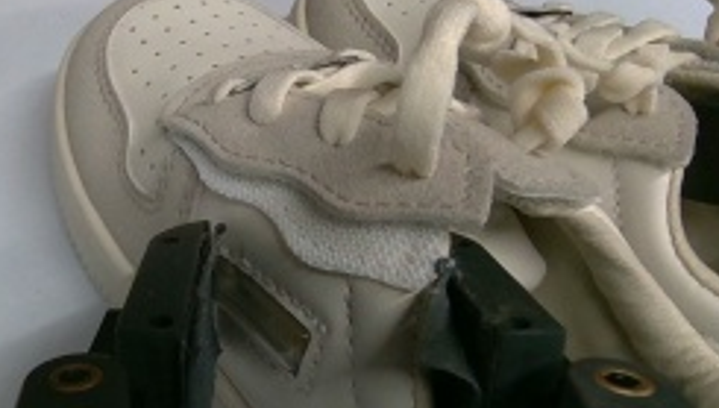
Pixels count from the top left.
Does the camera see the spot at (259,280) from a shorter distance than the spot at (579,139)? Return a boolean.
True
Could you check which is nearer to the camera, the spot at (36,83) or the spot at (368,280)? Tell me briefly.
The spot at (368,280), I think.
Tell me how far it is between the spot at (57,239) and the spot at (579,139). Answer in cm. Answer in a sentence.
I'd say 11 centimetres.
The spot at (92,242) to the spot at (259,280), how far? Answer in cm. Tell me briefly.
Looks like 5 centimetres.
What depth would a depth sensor at the camera report for the spot at (92,242)? Answer in cm. Answer in a sentence.
Its depth is about 12 centimetres.
the depth at the spot at (95,297)? Answer in cm. Tell me briefly.
Around 13 centimetres.
How far off is the spot at (57,239) from whoever took this picture? Answer in cm. Answer in a sentence.
It's roughly 14 centimetres from the lens.
